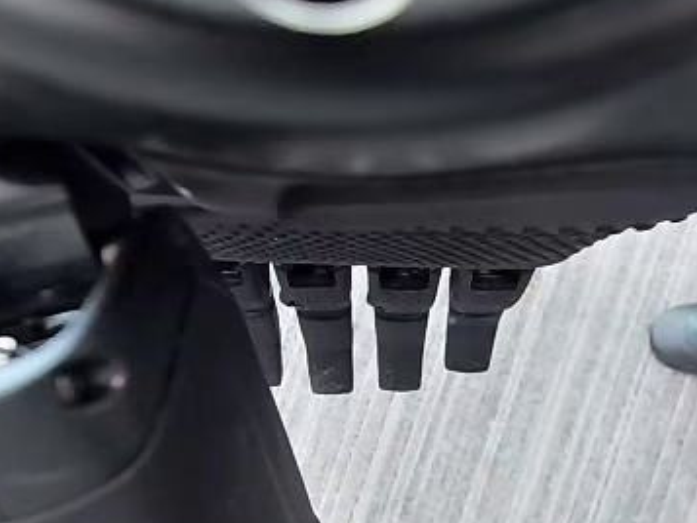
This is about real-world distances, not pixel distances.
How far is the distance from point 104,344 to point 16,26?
0.086 feet

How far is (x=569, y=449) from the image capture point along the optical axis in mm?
575

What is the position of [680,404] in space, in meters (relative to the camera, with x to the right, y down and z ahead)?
(0.329, 0.142, 0.556)

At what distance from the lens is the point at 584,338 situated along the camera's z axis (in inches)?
23.30

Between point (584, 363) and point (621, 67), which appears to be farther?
point (584, 363)

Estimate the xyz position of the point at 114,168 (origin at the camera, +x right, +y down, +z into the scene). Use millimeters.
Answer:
(-23, -9, 61)

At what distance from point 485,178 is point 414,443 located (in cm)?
59.7

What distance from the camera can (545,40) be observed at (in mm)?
51

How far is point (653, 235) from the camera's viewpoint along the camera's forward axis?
59.5cm

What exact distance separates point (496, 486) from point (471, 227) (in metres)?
0.58

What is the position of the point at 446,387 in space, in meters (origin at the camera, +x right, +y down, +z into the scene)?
(0.105, 0.137, 0.620)

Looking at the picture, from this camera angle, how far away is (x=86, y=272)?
0.189ft

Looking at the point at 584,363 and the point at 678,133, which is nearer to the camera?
the point at 678,133

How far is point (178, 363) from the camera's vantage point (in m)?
0.06

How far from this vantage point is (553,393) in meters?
0.59

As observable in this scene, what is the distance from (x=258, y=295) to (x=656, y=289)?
0.56 metres

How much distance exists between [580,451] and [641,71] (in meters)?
0.60

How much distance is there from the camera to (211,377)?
65 millimetres

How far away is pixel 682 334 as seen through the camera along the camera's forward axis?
0.54m

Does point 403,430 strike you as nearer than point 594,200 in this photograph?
No

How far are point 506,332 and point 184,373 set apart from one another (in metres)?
0.59
